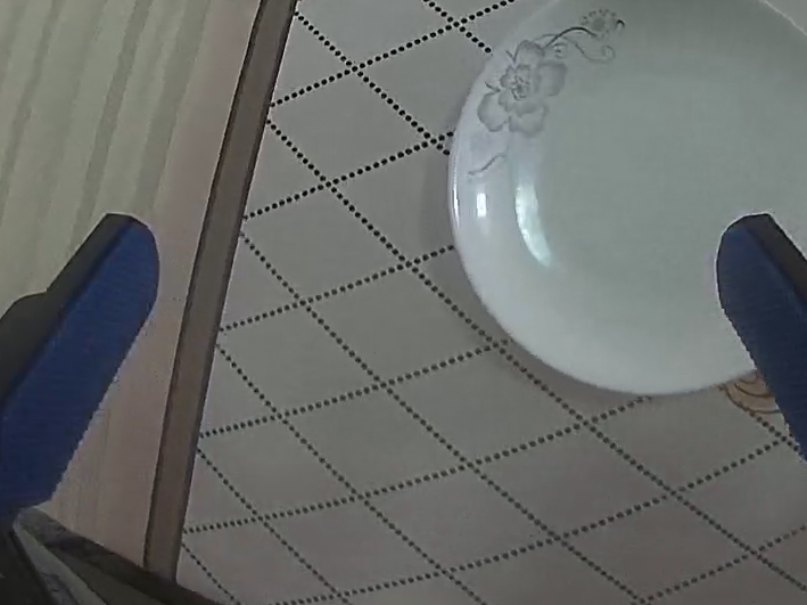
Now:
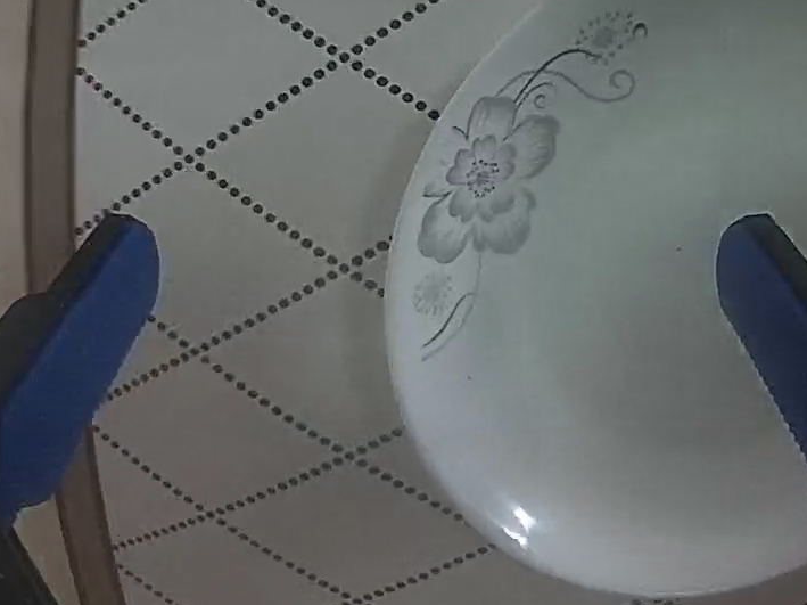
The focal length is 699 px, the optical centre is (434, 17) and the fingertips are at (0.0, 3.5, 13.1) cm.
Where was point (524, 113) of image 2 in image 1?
[548, 58]
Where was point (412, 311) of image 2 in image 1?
[468, 149]
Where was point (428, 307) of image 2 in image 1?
[477, 151]
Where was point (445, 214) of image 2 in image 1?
[495, 103]
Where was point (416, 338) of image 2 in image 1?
[467, 168]
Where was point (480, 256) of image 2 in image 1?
[512, 134]
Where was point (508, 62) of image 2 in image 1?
[540, 25]
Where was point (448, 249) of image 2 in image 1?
[494, 124]
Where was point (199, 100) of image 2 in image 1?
[367, 37]
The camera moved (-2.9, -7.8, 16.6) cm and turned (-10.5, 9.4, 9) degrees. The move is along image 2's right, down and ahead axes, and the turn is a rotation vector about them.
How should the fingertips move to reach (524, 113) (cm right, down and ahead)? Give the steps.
Match in image 1: (548, 58)
Lens distortion: small
With the camera's turn undone = (548, 58) rotated by (10.5, -9.4, -9) degrees = (428, -79)
Shift in y = -79 − 113 = -192 px
Pixels from centre = -79 − 17 = -96 px
Depth = (focal length × move down − pixels from centre × move ahead) ÷ shift = (699 × (-7.8) − (-96) × 16.6) ÷ (-192) = (-5452.2 − (-1593.6)) ÷ (-192) = -3858.6 ÷ (-192) = 20.1 cm
Right of the camera = (x − centre x) × depth ÷ focal length = (524 − 434) × 20.1 ÷ 699 = 2.6 cm
Down from the camera = (y − centre y) × depth ÷ focal length = (113 − 17) × 20.1 ÷ 699 = 2.8 cm
From the fingertips = (right, down, depth) − fingertips = (2.6, 2.8, 20.1) − (0.0, 3.5, 13.1) = (2.6, -0.7, 7.0) cm
If I closed now, would that point be between the fingertips? no
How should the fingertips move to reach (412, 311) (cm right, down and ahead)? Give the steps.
Match in image 1: (468, 149)
Lens distortion: significant, but it mostly cancels in the depth
With the camera's turn undone = (468, 149) rotated by (10.5, -9.4, -9) degrees = (364, 22)
Shift in y = 22 − 311 = -289 px
Pixels from centre = 22 − 17 = 5 px
Depth = (focal length × move down − pixels from centre × move ahead) ÷ shift = (699 × (-7.8) − 5 × 16.6) ÷ (-289) = (-5452.2 − 83) ÷ (-289) = -5535.2 ÷ (-289) = 19.2 cm
Right of the camera ≈ -0.6 cm
Down from the camera ≈ 8.6 cm
From the fingertips = (right, down, depth) − fingertips = (-0.6, 8.6, 19.2) − (0.0, 3.5, 13.1) = (-0.6, 5.1, 6.1) cm
If I closed now, would that point be between the fingertips? no
